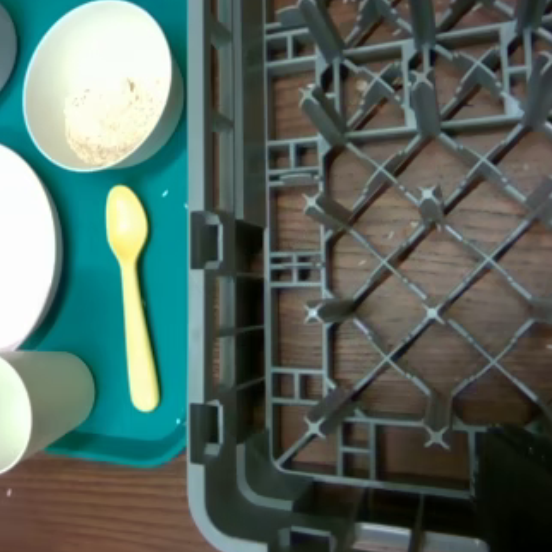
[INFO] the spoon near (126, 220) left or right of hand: Left
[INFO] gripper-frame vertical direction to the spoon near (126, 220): Down
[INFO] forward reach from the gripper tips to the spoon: 29.8 centimeters
